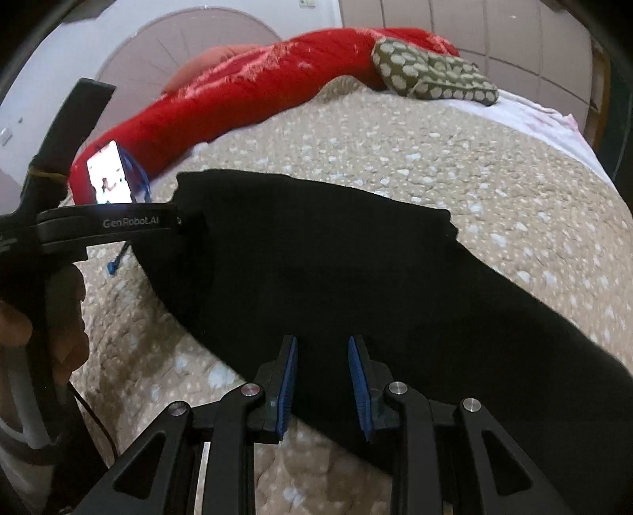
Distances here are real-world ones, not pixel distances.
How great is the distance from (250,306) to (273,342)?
0.097 ft

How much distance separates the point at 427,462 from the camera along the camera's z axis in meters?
0.044

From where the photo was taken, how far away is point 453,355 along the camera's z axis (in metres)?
0.114

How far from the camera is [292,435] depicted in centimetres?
10.6

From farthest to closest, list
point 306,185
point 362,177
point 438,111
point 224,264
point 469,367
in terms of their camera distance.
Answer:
1. point 438,111
2. point 362,177
3. point 306,185
4. point 224,264
5. point 469,367

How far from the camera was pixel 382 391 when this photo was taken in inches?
3.08

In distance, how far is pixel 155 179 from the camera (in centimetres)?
35.5

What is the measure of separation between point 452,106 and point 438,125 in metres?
0.223

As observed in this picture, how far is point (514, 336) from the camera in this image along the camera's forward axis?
107 mm

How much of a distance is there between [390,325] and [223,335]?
101mm

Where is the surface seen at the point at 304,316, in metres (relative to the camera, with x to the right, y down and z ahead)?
(-0.008, 0.021, 0.140)

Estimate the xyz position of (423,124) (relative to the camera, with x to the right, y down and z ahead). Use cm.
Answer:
(16.4, -24.3, 29.8)

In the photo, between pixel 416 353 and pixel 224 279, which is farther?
pixel 224 279

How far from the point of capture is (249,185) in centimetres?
20.0

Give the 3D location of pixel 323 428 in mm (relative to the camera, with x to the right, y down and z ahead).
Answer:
(3, 73, 106)

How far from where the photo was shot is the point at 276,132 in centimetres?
35.2

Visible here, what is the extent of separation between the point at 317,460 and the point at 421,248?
0.136 meters

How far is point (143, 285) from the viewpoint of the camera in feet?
0.607

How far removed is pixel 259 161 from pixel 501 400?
338mm

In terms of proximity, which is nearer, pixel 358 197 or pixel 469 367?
pixel 469 367

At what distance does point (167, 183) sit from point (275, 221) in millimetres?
261

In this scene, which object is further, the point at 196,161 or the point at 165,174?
the point at 165,174

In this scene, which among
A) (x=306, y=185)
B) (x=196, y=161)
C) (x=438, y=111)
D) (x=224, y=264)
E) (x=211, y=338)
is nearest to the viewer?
(x=211, y=338)
